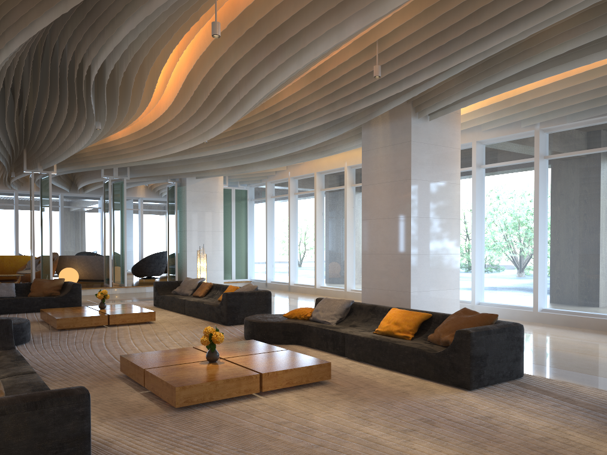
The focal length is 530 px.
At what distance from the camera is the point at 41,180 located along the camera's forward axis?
15.5 m

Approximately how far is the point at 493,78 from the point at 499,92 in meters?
0.56

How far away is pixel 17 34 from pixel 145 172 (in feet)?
34.0

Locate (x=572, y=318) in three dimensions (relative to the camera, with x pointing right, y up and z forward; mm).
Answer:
(4606, -1562, 8880)

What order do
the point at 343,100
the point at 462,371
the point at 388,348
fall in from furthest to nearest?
the point at 343,100 → the point at 388,348 → the point at 462,371

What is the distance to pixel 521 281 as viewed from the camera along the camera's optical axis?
9.97 meters

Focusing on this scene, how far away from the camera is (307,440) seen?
144 inches

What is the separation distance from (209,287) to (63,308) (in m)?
2.78

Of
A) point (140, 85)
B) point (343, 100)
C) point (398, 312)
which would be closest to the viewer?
point (398, 312)

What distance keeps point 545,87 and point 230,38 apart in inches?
203

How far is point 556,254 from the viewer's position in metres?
9.40

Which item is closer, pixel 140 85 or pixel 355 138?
pixel 140 85

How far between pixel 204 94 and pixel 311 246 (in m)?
7.65

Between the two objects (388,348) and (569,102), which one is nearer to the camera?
(388,348)

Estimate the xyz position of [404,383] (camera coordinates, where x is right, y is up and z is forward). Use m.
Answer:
(1.00, -1.56, 5.20)

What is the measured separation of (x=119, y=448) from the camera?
356 centimetres

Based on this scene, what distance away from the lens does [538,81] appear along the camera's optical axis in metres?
8.47

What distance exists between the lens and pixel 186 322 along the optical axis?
9.51 meters

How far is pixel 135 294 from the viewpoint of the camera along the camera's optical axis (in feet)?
50.4

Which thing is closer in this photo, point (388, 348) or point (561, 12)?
point (561, 12)

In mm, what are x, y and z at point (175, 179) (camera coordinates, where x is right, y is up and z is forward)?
(-4137, 1545, 17433)

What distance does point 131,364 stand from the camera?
531cm

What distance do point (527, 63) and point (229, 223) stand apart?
12919 millimetres
